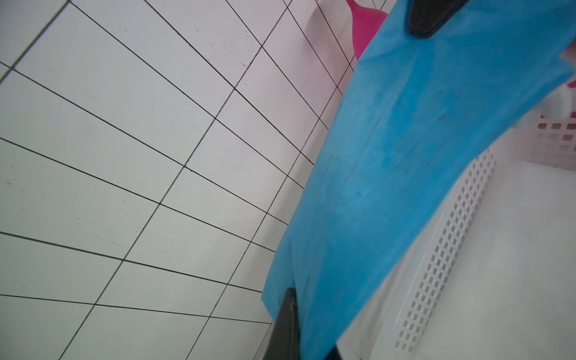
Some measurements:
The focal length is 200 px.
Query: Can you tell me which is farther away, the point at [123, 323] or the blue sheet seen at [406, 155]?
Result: That would be the point at [123, 323].
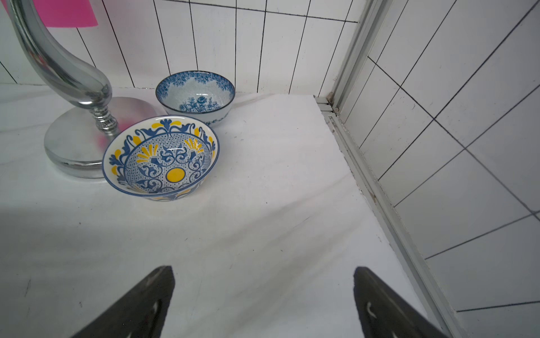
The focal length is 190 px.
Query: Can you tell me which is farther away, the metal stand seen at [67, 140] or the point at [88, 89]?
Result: That would be the metal stand seen at [67, 140].
